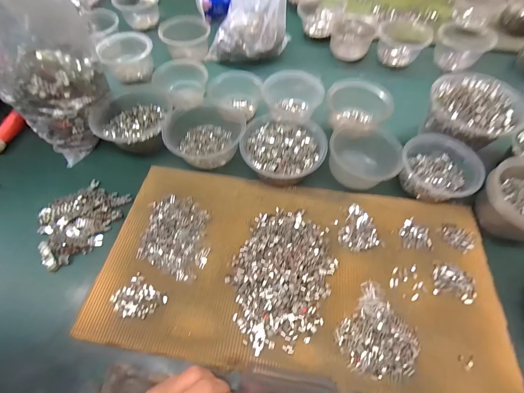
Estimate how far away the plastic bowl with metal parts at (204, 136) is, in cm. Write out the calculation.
Edges: (162, 130), (245, 130)
True span ~ 15.2 cm
Span in pixels = 245 - 162 = 83 px
Focal length ~ 260 px
Distance = focal length * true span / span in pixels = 260 * 15.2 / 83 = 47.6 cm
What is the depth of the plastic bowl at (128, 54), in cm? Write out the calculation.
Edges: (98, 57), (152, 57)
True span ~ 12.0 cm
Span in pixels = 152 - 98 = 54 px
Distance = focal length * true span / span in pixels = 260 * 12.0 / 54 = 57.8 cm
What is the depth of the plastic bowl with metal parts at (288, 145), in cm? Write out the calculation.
Edges: (239, 148), (328, 148)
True span ~ 15.3 cm
Span in pixels = 328 - 239 = 89 px
Distance = focal length * true span / span in pixels = 260 * 15.3 / 89 = 44.7 cm
